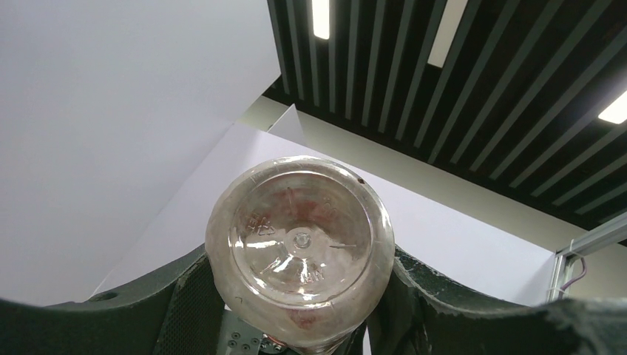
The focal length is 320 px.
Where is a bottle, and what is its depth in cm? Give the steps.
Position in the image: (299, 242)
Opposite edges: (251, 325), (349, 170)
Apparent size = sqrt((349 - 251)^2 + (325 - 170)^2) = 183 px
Physical size: about 5.3 cm
Depth = focal length * physical size / apparent size = 320 * 5.3 / 183 = 9.3 cm
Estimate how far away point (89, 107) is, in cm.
63.4
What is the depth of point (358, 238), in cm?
9.6
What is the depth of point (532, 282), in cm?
75.4
